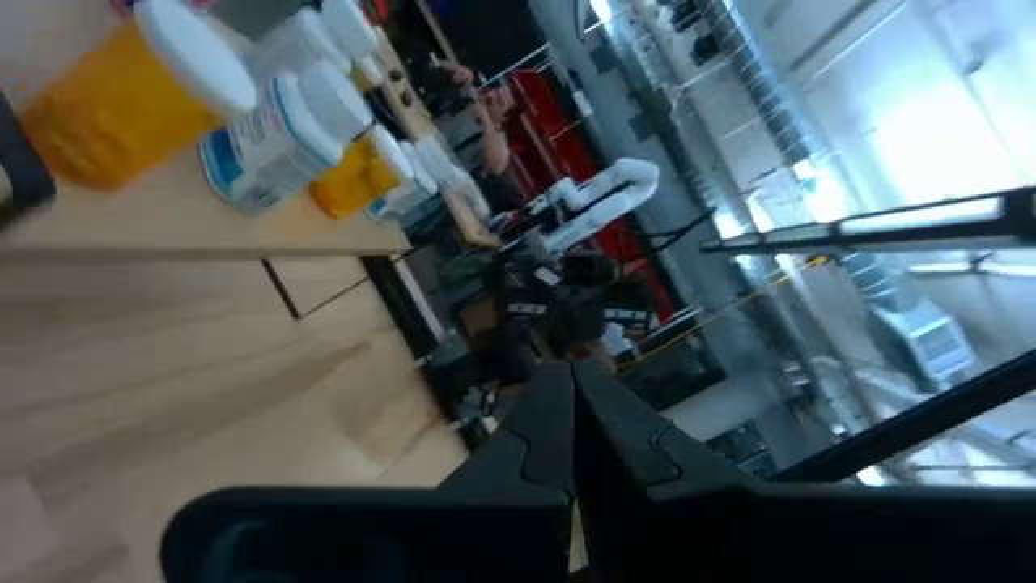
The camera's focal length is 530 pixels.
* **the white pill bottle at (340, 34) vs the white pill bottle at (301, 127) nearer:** The white pill bottle at (301, 127)
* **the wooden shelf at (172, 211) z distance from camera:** 22.8 cm
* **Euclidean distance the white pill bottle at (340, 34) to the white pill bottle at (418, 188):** 13.3 cm
